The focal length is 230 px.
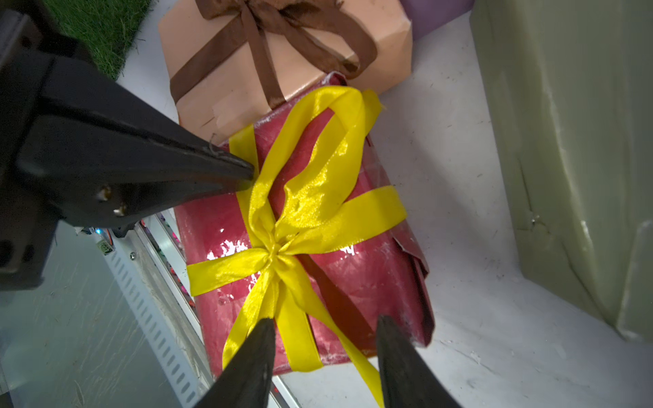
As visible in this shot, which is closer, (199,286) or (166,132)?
(166,132)

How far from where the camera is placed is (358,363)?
106mm

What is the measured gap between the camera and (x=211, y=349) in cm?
14.4

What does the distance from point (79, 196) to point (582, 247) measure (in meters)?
0.196

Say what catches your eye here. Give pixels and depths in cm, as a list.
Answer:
- dark red box [370, 278]: 10.9 cm
- yellow bow [273, 252]: 12.3 cm

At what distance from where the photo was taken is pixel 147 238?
0.289 metres

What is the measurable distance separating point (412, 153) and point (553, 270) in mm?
101

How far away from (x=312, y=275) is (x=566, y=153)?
120 millimetres

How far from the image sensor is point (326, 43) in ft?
0.422

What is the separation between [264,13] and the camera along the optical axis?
0.461 feet

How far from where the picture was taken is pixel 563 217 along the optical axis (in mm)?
97

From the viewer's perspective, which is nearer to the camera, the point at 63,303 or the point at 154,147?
the point at 154,147

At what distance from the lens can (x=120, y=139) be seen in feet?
0.286

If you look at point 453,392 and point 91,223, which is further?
point 453,392

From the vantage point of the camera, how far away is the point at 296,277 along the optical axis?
11.8 cm

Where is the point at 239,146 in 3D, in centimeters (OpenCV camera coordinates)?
(-5.0, -3.0, 13.8)

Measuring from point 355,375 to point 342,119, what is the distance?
18.7 cm

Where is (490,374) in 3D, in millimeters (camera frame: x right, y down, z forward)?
(113, 110, 154)
